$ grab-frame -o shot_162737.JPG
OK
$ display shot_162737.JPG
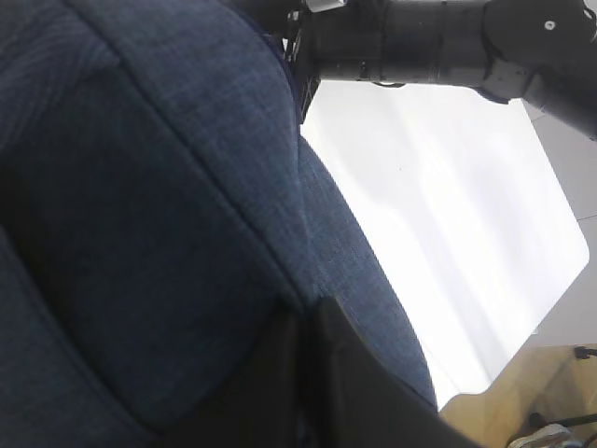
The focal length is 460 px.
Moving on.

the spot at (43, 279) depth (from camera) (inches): 4.2
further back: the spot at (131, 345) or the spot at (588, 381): spot at (588, 381)
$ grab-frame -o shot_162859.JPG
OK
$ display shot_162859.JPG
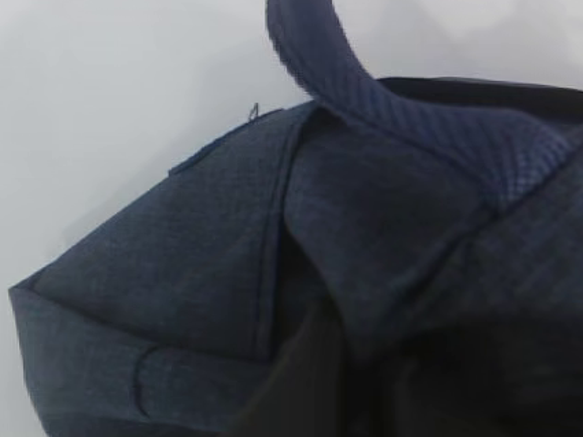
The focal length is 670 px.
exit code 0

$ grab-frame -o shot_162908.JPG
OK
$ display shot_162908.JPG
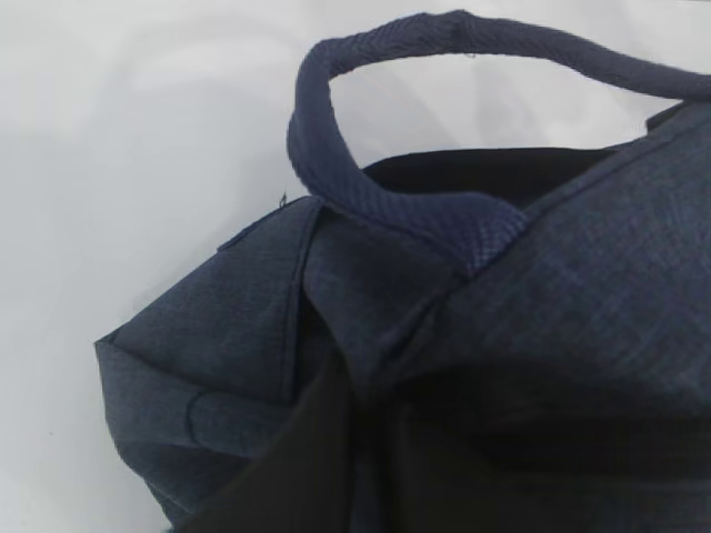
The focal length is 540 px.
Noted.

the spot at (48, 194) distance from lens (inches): 10.6
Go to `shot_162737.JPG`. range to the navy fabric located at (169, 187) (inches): 4.1
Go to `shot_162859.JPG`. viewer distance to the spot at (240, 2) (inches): 12.8
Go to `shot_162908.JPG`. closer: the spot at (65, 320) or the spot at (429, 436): spot at (429, 436)
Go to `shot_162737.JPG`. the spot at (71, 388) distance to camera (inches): 4.1
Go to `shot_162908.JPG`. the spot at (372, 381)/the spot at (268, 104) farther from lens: spot at (268, 104)
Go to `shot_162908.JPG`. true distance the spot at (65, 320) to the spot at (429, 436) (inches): 8.6
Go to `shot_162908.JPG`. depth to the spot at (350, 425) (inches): 3.5
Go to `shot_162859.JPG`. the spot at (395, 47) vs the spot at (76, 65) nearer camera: spot at (76, 65)
